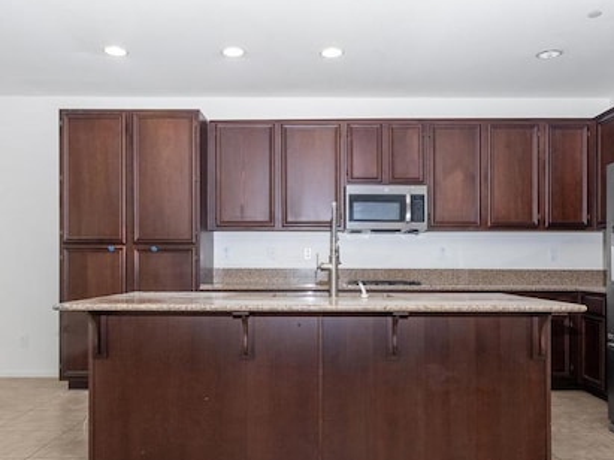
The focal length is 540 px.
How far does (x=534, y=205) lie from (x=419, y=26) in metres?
2.17

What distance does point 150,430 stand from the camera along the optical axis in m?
2.80

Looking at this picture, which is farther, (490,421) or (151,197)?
(151,197)

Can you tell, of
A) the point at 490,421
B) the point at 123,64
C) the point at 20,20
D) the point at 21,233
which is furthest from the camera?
the point at 21,233

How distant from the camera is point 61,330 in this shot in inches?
188

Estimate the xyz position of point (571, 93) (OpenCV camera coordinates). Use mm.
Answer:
(2525, -1299, 5248)

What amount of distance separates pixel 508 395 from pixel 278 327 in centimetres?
124

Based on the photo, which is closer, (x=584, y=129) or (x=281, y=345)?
(x=281, y=345)

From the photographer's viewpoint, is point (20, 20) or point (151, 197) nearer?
point (20, 20)

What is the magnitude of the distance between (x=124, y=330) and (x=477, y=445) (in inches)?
76.2

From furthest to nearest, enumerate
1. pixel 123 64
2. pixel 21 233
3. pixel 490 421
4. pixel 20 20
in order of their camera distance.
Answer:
pixel 21 233
pixel 123 64
pixel 20 20
pixel 490 421

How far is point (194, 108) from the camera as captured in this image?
5.40 metres

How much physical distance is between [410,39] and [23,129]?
3.83m

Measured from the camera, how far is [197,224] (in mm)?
4800

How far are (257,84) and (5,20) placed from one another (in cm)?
204

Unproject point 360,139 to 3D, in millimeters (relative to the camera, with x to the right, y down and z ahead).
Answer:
(499, -831, 5082)

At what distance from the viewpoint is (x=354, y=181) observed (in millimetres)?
5048

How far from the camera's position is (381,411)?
279 cm

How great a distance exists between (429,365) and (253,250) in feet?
9.50

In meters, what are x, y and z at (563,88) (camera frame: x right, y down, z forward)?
(2.38, -1.30, 5.10)

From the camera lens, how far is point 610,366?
3.54m

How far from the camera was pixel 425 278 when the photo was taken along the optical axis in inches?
209

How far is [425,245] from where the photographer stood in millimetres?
5381
